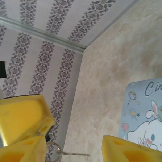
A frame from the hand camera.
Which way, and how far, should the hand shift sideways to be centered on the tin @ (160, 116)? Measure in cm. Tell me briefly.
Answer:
11.3 centimeters right or so.
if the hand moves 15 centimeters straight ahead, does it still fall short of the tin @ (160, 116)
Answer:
No
